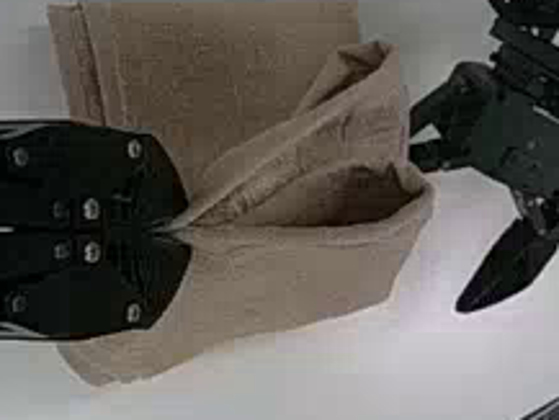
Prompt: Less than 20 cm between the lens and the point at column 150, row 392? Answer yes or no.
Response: No

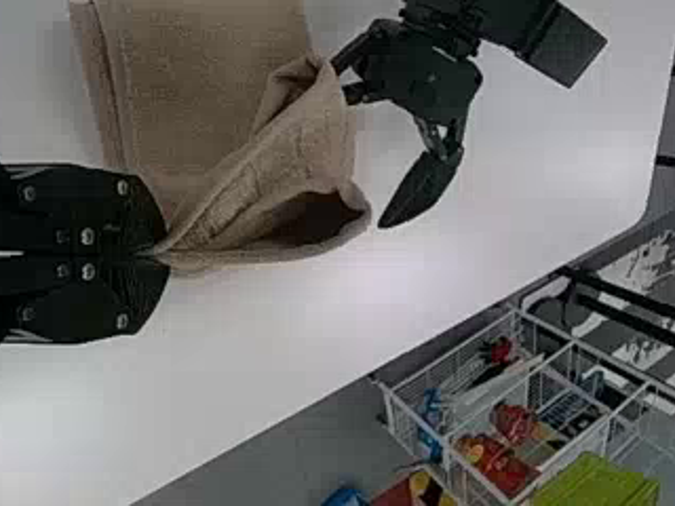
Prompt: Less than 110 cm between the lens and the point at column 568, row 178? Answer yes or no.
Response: Yes

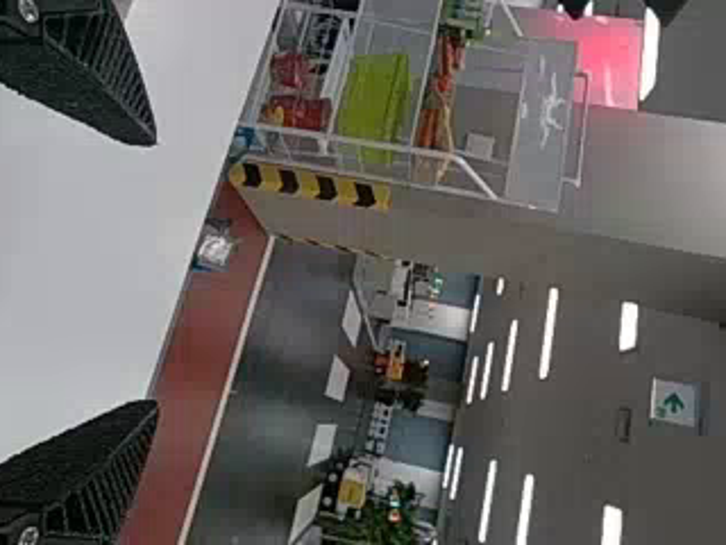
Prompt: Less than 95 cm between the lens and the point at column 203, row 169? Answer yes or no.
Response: Yes

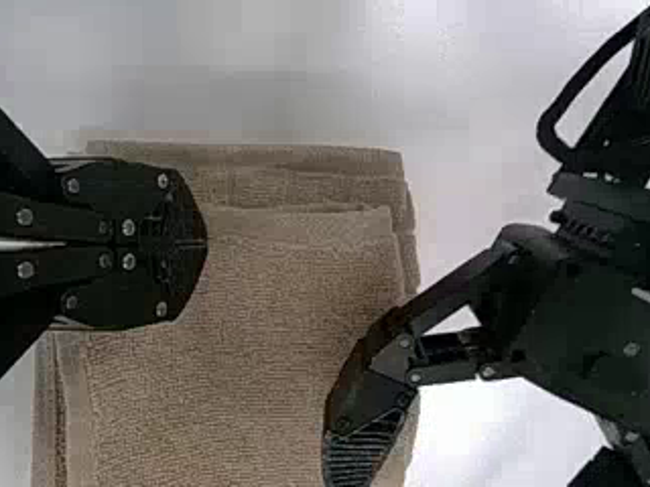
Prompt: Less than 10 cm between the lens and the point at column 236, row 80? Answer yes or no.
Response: No

